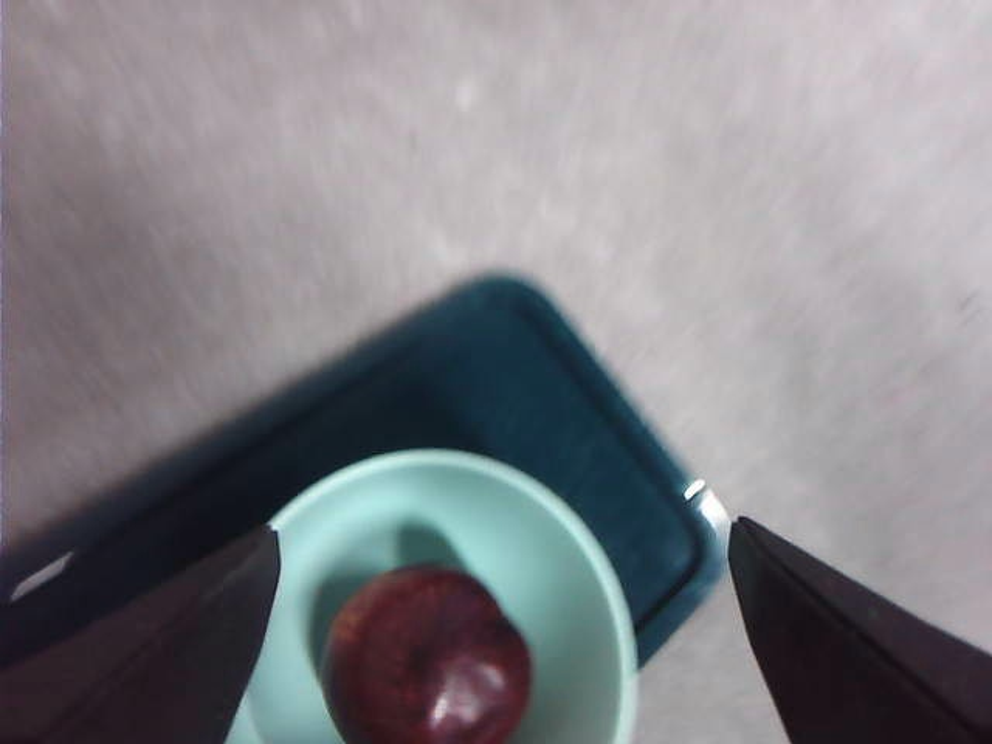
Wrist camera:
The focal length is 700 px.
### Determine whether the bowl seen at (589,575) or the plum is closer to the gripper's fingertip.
The plum

